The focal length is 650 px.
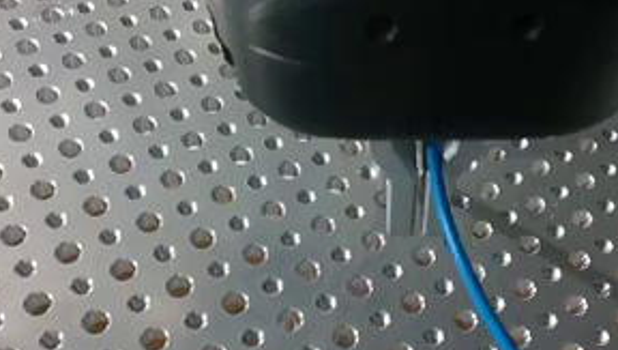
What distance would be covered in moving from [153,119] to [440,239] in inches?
4.91

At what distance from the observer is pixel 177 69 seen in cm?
28.6

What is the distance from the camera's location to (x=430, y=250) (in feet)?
0.813

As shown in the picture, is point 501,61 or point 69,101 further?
point 69,101

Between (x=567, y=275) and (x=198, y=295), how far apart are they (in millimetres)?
139

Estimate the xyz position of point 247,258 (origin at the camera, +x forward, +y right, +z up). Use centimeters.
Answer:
(24.1, -2.2, -3.1)

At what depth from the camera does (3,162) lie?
0.254 m

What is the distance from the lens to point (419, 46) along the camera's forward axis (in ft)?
0.259

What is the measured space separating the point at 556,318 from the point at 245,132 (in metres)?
0.142

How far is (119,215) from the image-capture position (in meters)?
0.245

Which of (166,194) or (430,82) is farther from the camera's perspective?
(166,194)

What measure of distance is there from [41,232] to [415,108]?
188 mm

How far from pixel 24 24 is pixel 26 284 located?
0.124 metres

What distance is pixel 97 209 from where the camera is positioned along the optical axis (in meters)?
0.252

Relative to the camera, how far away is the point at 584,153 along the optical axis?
280 millimetres

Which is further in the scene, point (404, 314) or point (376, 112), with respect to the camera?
point (404, 314)

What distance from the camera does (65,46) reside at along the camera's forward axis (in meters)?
0.287

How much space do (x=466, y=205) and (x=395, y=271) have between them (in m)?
0.044

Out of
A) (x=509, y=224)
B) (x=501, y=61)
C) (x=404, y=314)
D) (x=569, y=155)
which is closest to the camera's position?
(x=501, y=61)

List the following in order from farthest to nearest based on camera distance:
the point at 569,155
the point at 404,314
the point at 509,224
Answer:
the point at 569,155
the point at 509,224
the point at 404,314

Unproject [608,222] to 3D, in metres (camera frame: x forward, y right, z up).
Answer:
(0.261, 0.124, -0.020)

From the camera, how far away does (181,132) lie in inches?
10.53

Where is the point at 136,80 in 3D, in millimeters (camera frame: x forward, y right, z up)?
(280, -71, 39)
